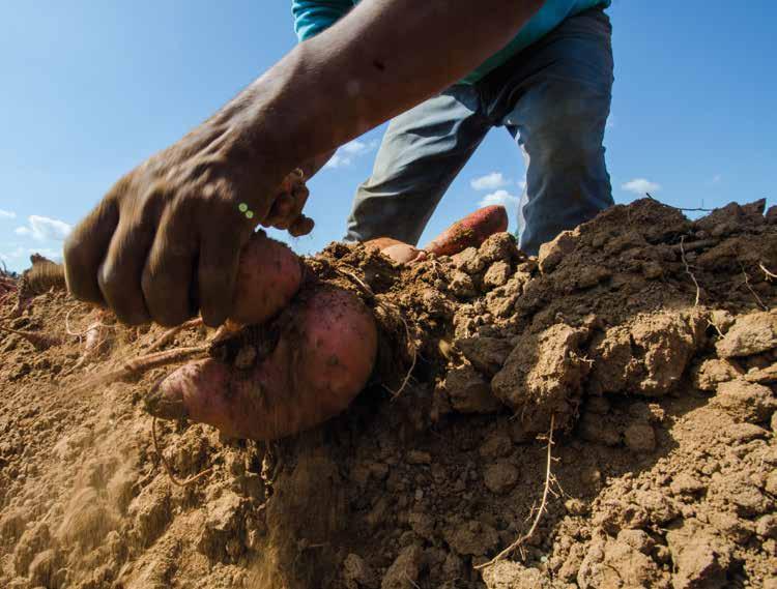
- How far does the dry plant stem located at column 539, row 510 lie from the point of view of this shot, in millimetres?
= 533
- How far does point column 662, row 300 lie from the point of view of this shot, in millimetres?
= 608
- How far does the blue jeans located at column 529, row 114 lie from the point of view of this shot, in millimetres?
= 1019
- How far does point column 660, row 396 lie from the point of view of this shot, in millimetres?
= 566
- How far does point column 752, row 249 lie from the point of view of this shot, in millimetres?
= 623
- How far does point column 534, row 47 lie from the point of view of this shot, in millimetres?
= 1027
